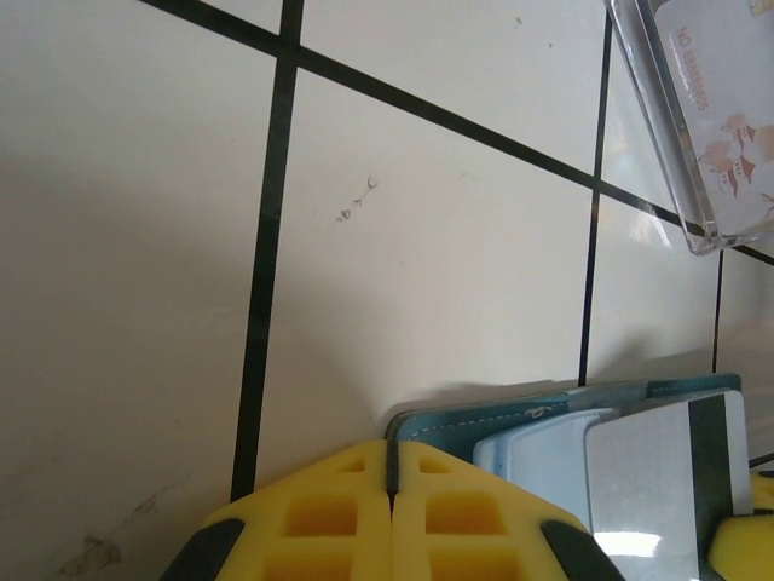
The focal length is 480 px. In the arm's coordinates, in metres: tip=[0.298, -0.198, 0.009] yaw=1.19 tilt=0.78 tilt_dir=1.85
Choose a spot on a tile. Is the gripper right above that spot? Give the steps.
Tile: at (514, 67)
Where the gripper would land: (381, 462)
Error right in the picture ~ 0.041 m
Error up in the picture ~ 0.090 m
Picture right, in the arm's axes = (cos(yaw), sin(yaw)) = (cos(1.19), sin(1.19)) = (0.372, 0.928)
Picture up, in the arm's axes = (-sin(yaw), cos(yaw)) = (-0.928, 0.372)
Move = error right * picture right + error up * picture up = 0.041 * (0.372, 0.928) + 0.090 * (-0.928, 0.372) = (-0.068, 0.072) m
Target = tip + move = (0.298, -0.198) + (-0.068, 0.072) = (0.230, -0.126) m
Distance to move = sqrt((-0.068)**2 + 0.072**2) = 0.099 m
Lined up (within 0.02 m)? 0.099 >= 0.02, so no
